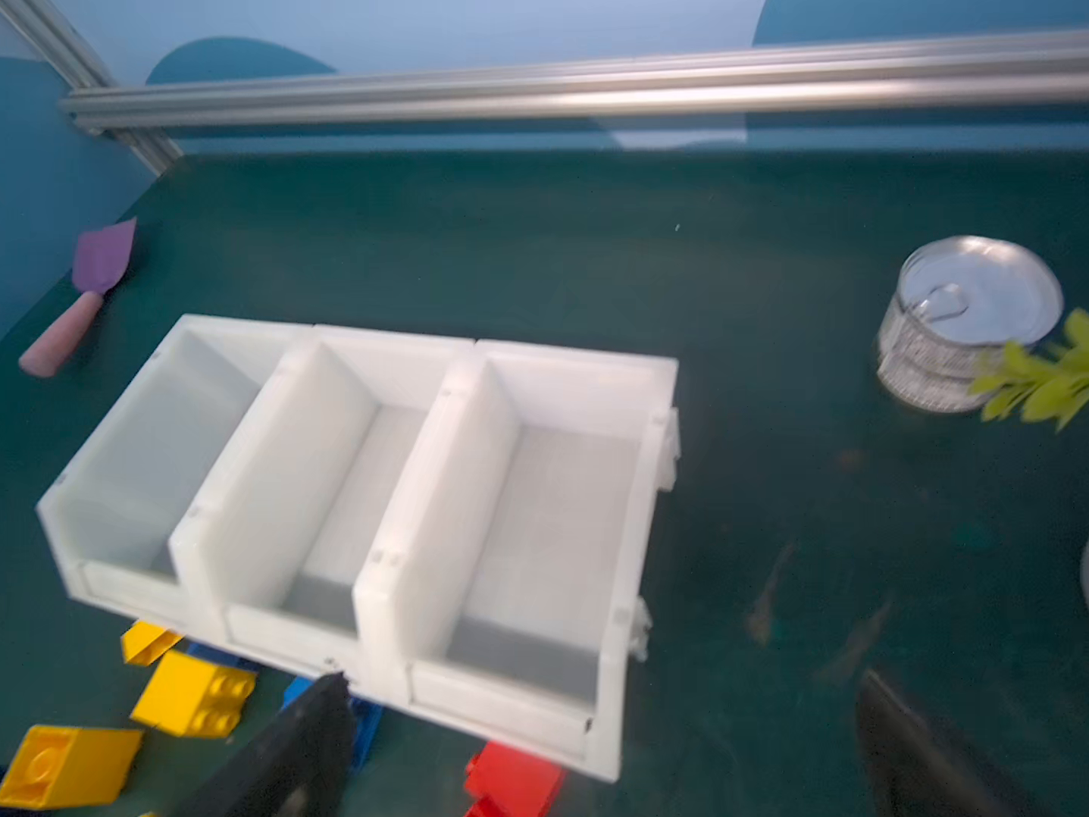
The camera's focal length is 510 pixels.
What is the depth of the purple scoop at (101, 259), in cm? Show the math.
Physical size ≈ 7.1 cm
Endpoints: (95, 292), (107, 227)
Size in the image = √((107 − 95)² + (292 − 227)²) = 66 px
Distance from the camera = focal length × physical size / size in the image = 510 × 7.1 / 66 = 54.9 cm
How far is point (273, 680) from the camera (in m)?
0.309
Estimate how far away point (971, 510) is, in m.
0.284
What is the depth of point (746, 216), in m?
0.433
